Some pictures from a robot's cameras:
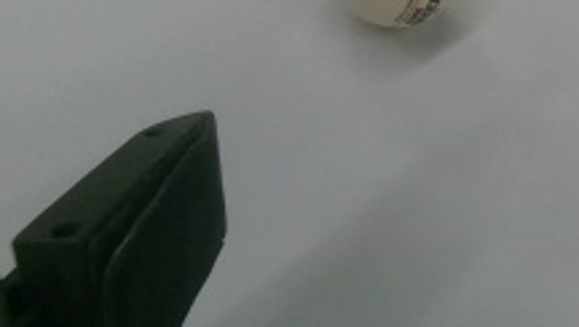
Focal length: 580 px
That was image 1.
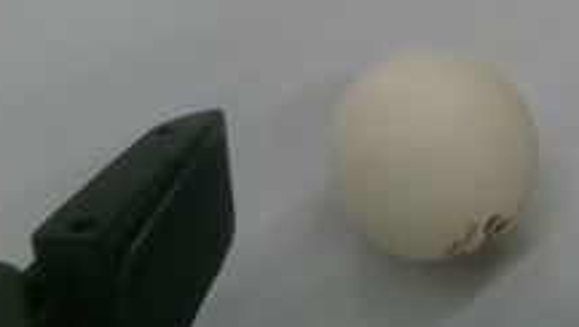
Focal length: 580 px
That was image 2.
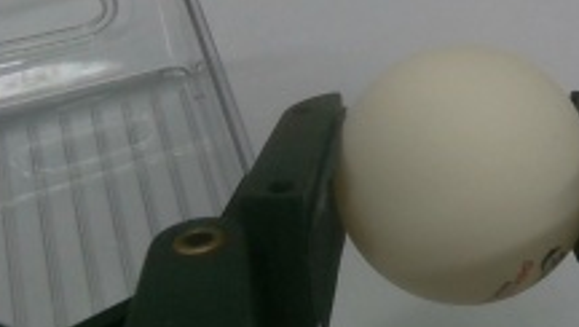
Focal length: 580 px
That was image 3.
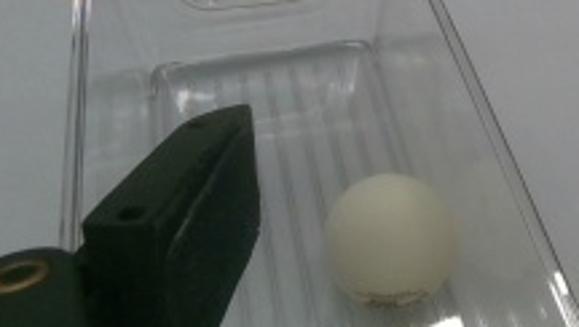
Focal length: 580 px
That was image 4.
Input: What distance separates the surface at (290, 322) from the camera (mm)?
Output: 194
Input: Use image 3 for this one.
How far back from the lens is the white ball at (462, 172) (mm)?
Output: 67
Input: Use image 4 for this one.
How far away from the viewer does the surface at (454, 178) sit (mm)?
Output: 216
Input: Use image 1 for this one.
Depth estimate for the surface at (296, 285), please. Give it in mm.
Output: 143
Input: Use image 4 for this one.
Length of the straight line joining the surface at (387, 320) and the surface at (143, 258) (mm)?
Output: 137
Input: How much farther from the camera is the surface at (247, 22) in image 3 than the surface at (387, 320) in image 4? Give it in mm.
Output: 47
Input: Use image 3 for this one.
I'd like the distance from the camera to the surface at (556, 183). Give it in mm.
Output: 66
